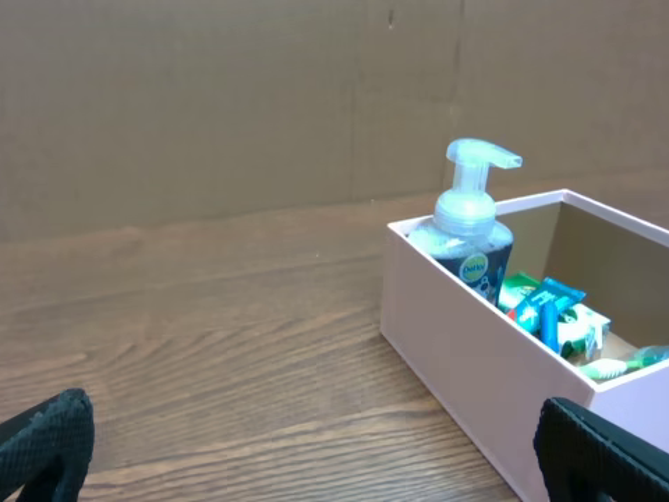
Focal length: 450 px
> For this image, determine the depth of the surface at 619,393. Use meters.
approximately 0.210 m
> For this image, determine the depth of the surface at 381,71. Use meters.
approximately 0.575 m
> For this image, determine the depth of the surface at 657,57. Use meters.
approximately 0.688 m
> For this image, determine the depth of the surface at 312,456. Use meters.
approximately 0.283 m
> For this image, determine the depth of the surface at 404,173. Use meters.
approximately 0.655 m
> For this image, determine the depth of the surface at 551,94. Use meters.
approximately 0.664 m
